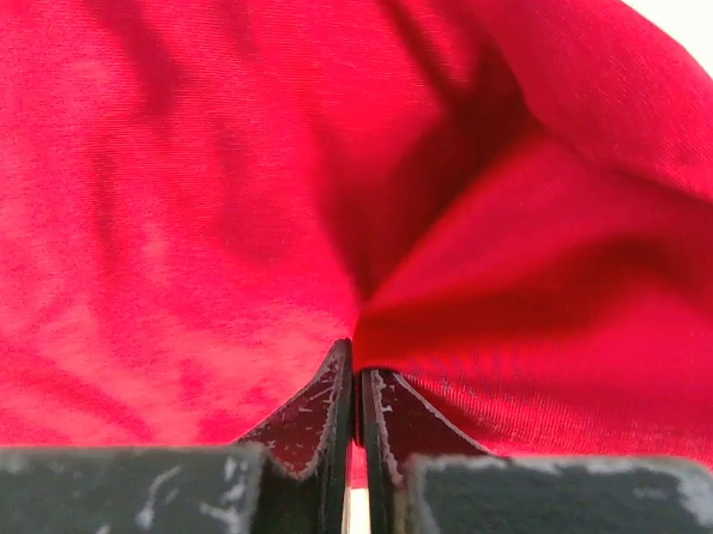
Query: Depth of the point at (396, 407) from the viewer (inches)?
Result: 3.6 inches
Query: Determine whether the point at (672, 183) or the point at (309, 418) is closer to the camera.
Result: the point at (309, 418)
Query: How far into the scene is the point at (614, 82), counting from the camera (inches)?
Result: 5.2 inches
Query: What's the z-distance of the point at (533, 250) from the camera (inches)?
Result: 6.0 inches
Query: Estimate how far from the lens the point at (693, 222) is. (in inches)
Result: 5.8 inches
Query: Let me check the distance from the point at (533, 250) to the point at (309, 418). (in inches)
Result: 3.7 inches
